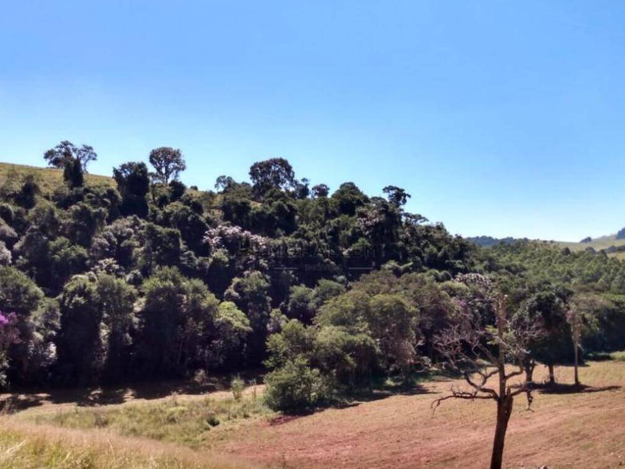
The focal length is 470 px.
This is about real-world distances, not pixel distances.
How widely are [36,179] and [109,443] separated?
54.6 m

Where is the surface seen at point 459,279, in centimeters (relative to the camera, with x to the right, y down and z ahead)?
(1847, 573, 5846)

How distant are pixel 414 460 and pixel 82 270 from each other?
112 ft

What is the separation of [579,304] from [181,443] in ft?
163

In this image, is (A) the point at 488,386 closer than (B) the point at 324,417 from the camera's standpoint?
No

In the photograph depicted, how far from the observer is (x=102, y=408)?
26440 mm

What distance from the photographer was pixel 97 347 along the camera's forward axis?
33.7 metres

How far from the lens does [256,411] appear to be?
89.8ft

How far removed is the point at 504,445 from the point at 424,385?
62.2 feet

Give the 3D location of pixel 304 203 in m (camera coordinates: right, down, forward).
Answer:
(-1.21, -4.59, 70.21)

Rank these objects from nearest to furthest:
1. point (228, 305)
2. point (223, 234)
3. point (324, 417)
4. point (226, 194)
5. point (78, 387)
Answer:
point (324, 417)
point (78, 387)
point (228, 305)
point (223, 234)
point (226, 194)

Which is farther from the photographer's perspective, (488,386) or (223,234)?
(223,234)

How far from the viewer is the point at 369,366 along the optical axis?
3851cm

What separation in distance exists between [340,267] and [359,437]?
36468 millimetres

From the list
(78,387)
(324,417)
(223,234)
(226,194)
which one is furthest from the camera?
(226,194)

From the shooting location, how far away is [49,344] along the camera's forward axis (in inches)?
1218

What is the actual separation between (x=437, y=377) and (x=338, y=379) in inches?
427

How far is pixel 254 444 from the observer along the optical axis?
20080 millimetres

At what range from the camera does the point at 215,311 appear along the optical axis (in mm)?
38091

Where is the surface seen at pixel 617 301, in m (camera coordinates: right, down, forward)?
(38.93, 8.59, 59.43)

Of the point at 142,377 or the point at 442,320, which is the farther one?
the point at 442,320

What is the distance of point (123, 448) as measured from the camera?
275 inches

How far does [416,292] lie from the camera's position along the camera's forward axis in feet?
152
